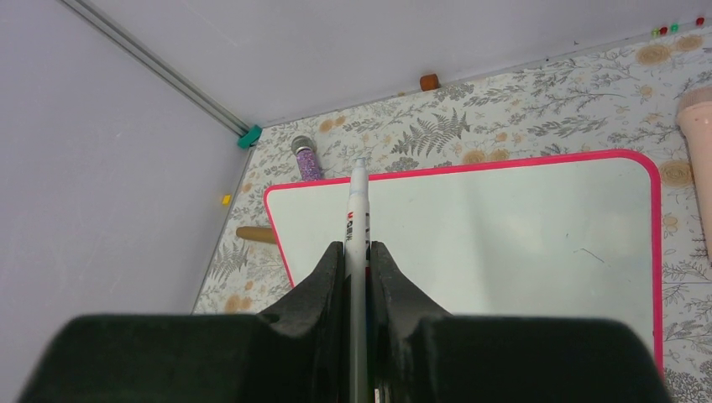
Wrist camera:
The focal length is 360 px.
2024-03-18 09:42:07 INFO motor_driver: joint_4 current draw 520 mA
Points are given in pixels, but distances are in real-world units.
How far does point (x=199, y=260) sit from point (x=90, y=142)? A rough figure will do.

36 cm

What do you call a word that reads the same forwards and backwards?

A word that reads the same in both directions is called a palindrome.

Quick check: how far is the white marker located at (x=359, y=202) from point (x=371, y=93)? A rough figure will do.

71 cm

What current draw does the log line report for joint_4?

The log line reports a current draw of 520 mA.

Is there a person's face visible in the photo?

No

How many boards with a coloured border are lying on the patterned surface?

Just one

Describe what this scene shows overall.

A dark gripper holds a slim white pen-like object upright over a white board with a bright pink edge. The board lies on a pale surface printed with leaves and flowers, next to plain light-coloured walls. A few small items sit around it, including a purple object with a grey top and a brownish-orange block.

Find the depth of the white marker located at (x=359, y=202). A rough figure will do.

15 cm

